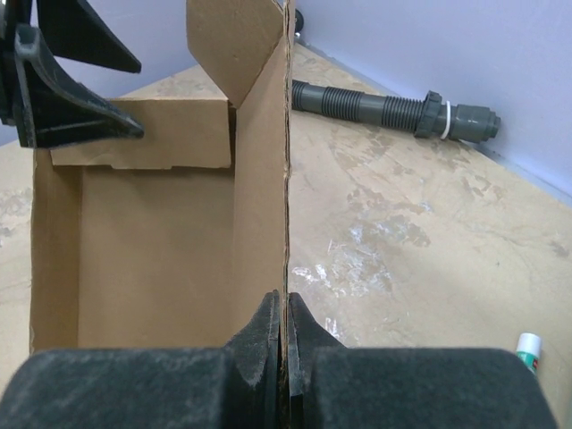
> does the camera sit more than 1.4 centimetres from the spot at pixel x=517, y=365
a: Yes
b: No
a
> Would you say the spot at pixel x=415, y=179 or the spot at pixel x=353, y=126 is farther from the camera?
a: the spot at pixel x=353, y=126
b: the spot at pixel x=415, y=179
a
> Please tell me the depth of the spot at pixel x=571, y=121 as seen from the camera.
a: 25 centimetres
b: 13 centimetres
c: 6 centimetres
d: 48 centimetres
d
> Estimate the distance from the camera to the spot at pixel x=395, y=238.
a: 48 centimetres
b: 25 centimetres
c: 94 centimetres
a
> i need the depth for the spot at pixel x=494, y=290
a: 27 centimetres
b: 67 centimetres
c: 43 centimetres
c
